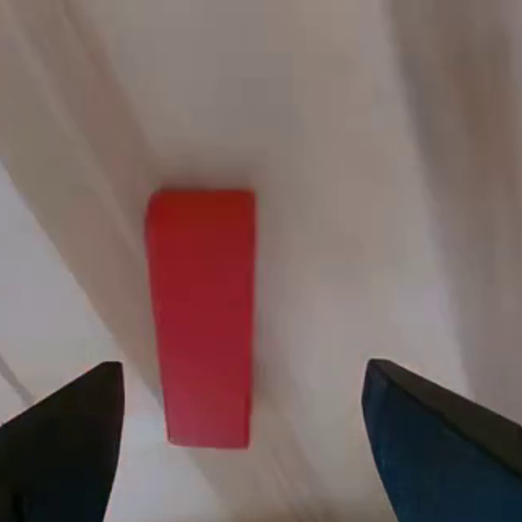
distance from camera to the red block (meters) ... 0.12
